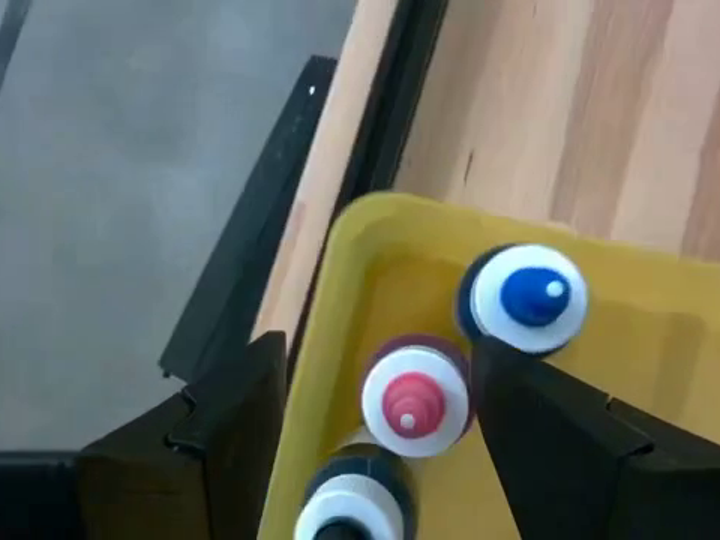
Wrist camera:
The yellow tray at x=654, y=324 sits 15.0 cm from the gripper's fingertips.
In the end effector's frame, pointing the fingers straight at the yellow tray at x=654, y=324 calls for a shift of 11.9 cm to the right and 3.3 cm down.
